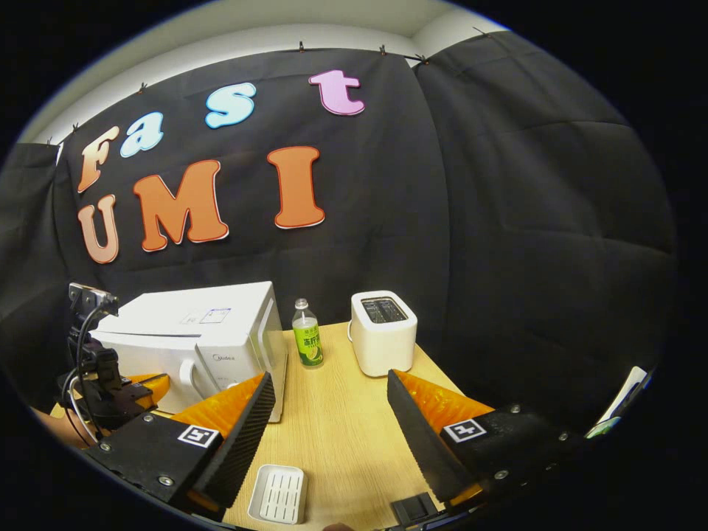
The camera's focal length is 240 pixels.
Prompt: What's the z-distance of the wooden table @ column 338, row 435 from the camera?
(1) 106 mm (2) 183 mm (3) 61 mm (4) 316 mm
Response: 4

Prompt: What's the depth to the green-labelled bottle @ column 306, row 343?
(1) 1514 mm (2) 740 mm (3) 1058 mm (4) 517 mm
Response: 4

Prompt: What's the distance from my viewpoint to the spot at column 487, row 189?
(1) 1422 mm (2) 333 mm (3) 688 mm
Response: 3

Prompt: Does the camera see the spot at column 361, row 259 at a greater distance than the white toaster @ column 383, row 332?
(1) Yes (2) No
Response: 1

Prompt: In the actual world, the spot at column 328, row 184 is how far from the green-labelled bottle @ column 306, row 343?
(1) 521 mm (2) 314 mm
Response: 1

Prompt: Which of the spot at column 476, row 336 and the spot at column 346, row 386 is the camera farther from?
(1) the spot at column 346, row 386 (2) the spot at column 476, row 336
Response: 2

Prompt: Give the 3D distance separating the spot at column 476, row 336 and the spot at column 346, row 386.
(1) 1252 mm (2) 847 mm (3) 573 mm
Response: 3

Prompt: What's the distance from my viewpoint to the spot at column 498, row 391?
(1) 413 mm (2) 160 mm (3) 257 mm (4) 663 mm
Response: 4

